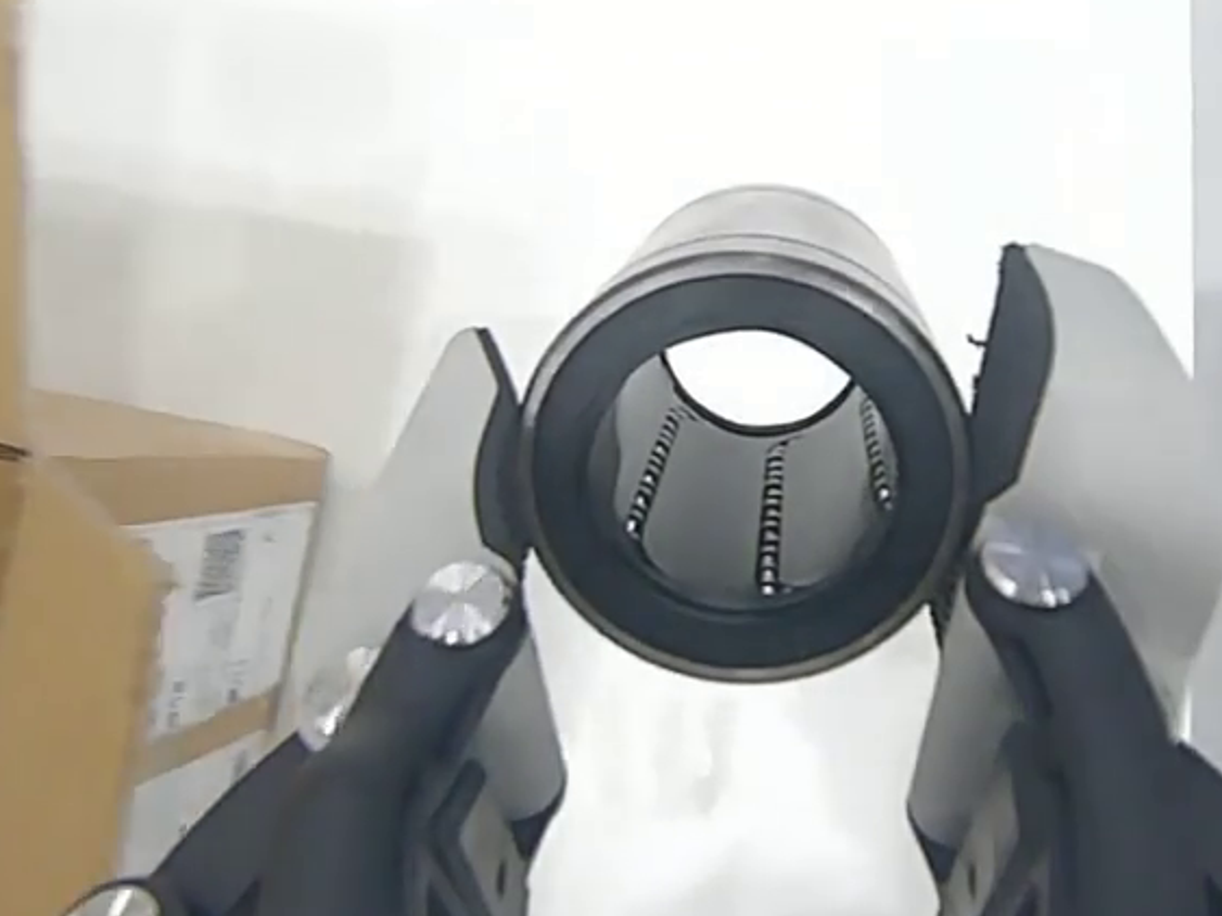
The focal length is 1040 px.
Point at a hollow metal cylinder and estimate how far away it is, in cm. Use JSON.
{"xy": [719, 541], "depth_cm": 12.7}
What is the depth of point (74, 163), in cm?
45.6
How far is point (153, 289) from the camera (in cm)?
44.6
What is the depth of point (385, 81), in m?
0.447
